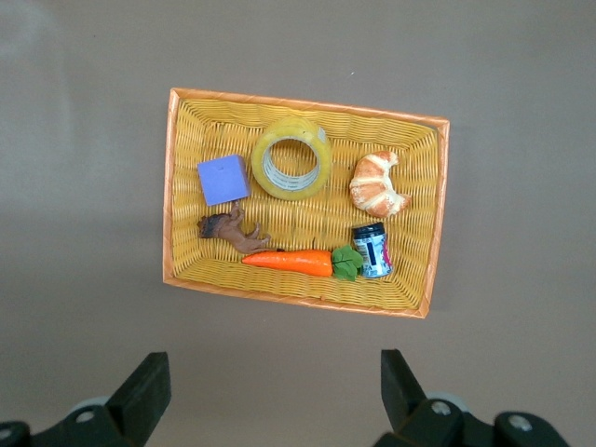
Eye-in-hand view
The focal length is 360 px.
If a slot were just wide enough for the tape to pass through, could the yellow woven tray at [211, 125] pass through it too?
No
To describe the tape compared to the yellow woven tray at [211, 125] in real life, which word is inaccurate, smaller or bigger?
Bigger
